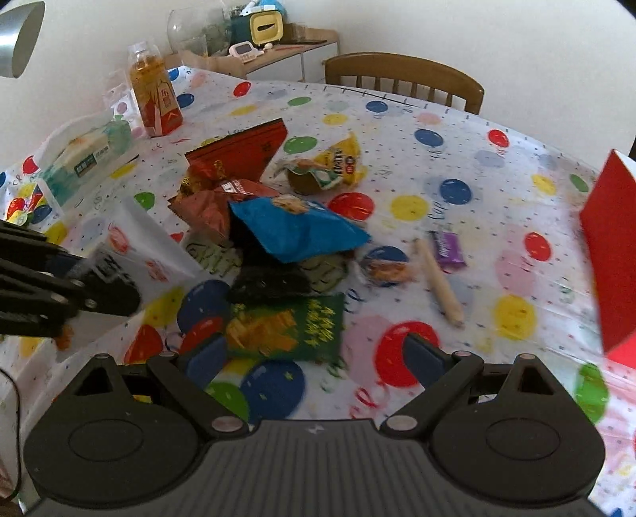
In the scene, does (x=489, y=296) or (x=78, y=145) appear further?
(x=78, y=145)

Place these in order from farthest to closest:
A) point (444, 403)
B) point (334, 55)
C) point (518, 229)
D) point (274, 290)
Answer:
1. point (334, 55)
2. point (518, 229)
3. point (274, 290)
4. point (444, 403)

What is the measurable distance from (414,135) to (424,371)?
0.360m

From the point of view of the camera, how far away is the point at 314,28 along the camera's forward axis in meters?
0.928

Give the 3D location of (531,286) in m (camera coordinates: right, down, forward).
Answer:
(0.186, 0.018, 0.206)

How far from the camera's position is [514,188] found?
0.962ft

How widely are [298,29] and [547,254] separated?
1214 mm

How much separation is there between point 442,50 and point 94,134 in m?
1.092

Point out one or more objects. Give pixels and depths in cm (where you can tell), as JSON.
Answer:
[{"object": "tea bottle", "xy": [153, 95], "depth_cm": 38.1}, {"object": "yellow bag", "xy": [338, 163], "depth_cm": 28.7}, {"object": "beige stick", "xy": [437, 278], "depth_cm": 21.2}, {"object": "red box", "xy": [608, 247]}, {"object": "purple bar", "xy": [449, 245], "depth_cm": 23.4}, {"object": "round cookie pack", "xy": [385, 266], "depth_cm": 21.3}]

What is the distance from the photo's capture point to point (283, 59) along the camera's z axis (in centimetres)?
70.9

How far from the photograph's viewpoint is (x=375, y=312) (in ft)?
0.670

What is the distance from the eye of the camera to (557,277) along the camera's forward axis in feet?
0.684

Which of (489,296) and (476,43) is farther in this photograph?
(476,43)

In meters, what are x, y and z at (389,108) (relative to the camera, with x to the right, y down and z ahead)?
(0.123, -0.260, 0.435)

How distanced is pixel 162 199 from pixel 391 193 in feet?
0.836

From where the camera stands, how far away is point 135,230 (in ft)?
0.500

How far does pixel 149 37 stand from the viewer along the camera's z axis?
1.870 feet

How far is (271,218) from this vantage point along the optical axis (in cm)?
17.8
